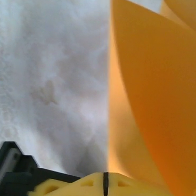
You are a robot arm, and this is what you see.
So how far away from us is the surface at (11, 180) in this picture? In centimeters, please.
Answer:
Looks like 15 centimeters.
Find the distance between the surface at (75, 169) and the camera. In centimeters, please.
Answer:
Roughly 20 centimeters.
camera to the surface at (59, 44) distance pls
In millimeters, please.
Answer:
The depth is 194 millimeters.
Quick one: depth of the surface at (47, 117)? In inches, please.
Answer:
That's 9 inches.
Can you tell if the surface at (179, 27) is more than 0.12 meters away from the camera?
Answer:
no
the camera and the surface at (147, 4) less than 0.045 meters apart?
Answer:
no
